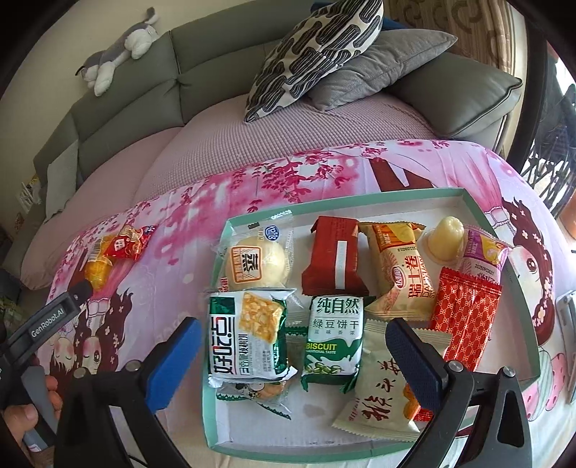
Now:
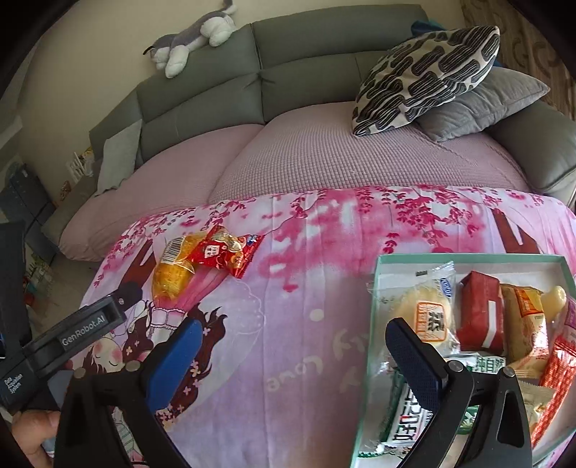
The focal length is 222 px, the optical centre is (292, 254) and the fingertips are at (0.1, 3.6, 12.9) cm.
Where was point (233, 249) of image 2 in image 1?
[133, 239]
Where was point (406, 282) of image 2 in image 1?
[238, 235]
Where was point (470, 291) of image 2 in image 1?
[316, 235]
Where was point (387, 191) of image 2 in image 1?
[260, 165]
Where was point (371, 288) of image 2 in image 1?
[215, 246]
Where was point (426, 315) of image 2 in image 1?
[240, 257]
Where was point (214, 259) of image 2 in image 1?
[123, 251]
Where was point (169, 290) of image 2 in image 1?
[95, 282]
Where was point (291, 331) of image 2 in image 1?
[171, 294]
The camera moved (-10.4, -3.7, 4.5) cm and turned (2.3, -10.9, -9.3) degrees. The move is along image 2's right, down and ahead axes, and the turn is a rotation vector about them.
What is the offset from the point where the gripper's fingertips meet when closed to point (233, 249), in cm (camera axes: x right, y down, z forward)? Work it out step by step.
Same point in image 1: (133, 239)
Lens distortion: too large to triangulate
Depth ≈ 25.8 cm
Right of the camera = (x − centre x) × depth / focal length = (233 − 292) × 25.8 / 222 = -6.9 cm
Down from the camera = (y − centre y) × depth / focal length = (249 − 254) × 25.8 / 222 = -0.6 cm
Offset = (right, down, depth) − fingertips = (-6.9, -0.6, 25.8) − (0.1, 3.6, 12.9) = (-7.0, -4.2, 12.9) cm
Would closing now pinch that exact spot? no
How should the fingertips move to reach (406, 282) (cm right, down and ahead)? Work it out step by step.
Same point in image 1: (238, 235)
Lens distortion: too large to triangulate
Depth ≈ 16.6 cm
Right of the camera ≈ 9.5 cm
Down from the camera ≈ 2.4 cm
Offset = (right, down, depth) − fingertips = (9.5, 2.4, 16.6) − (0.1, 3.6, 12.9) = (9.4, -1.2, 3.7) cm
Would closing now pinch that exact spot? no
